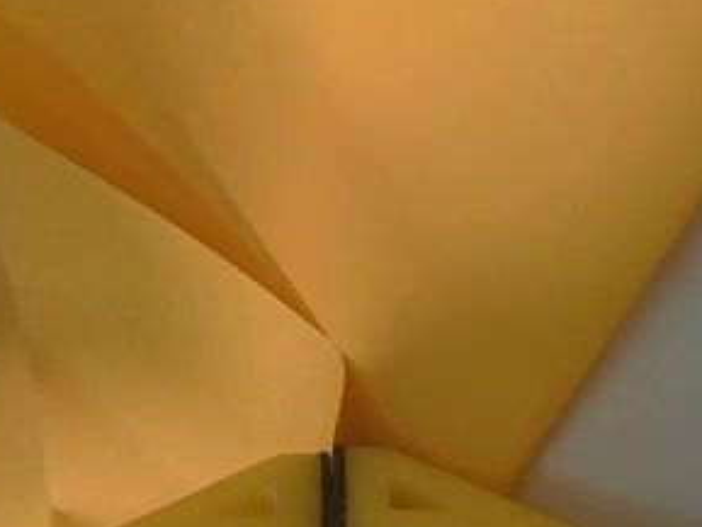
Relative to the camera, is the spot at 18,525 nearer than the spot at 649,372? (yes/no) no
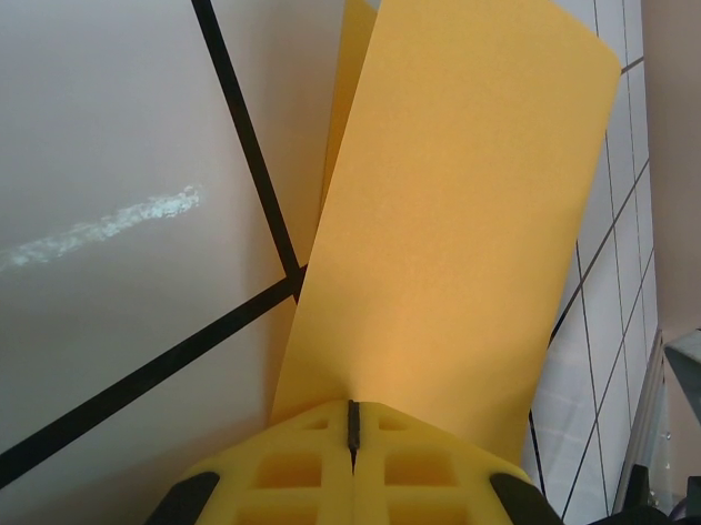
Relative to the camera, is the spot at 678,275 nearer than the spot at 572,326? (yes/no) no
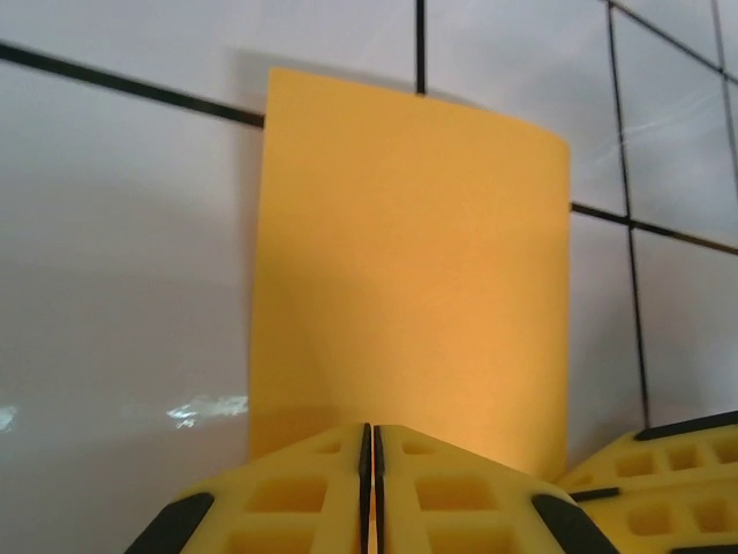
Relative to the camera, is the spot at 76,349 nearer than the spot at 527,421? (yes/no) yes
